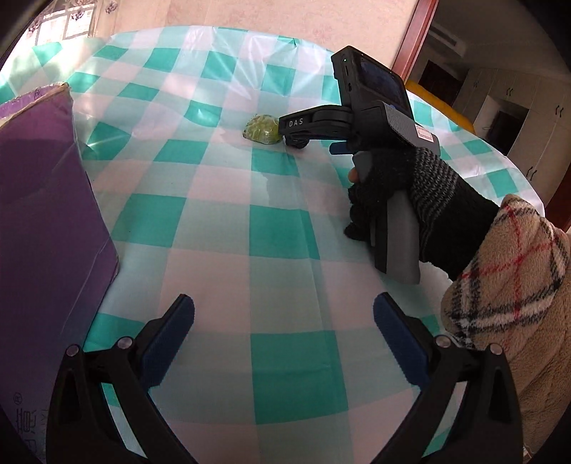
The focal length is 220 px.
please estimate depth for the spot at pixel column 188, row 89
28.3 centimetres
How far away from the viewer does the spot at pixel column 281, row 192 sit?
22.0 centimetres
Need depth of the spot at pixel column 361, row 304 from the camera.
15.5 centimetres
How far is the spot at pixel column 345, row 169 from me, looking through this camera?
30.2 centimetres
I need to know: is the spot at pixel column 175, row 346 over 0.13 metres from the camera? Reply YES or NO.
NO
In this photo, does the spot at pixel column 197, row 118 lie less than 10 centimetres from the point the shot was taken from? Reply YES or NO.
NO
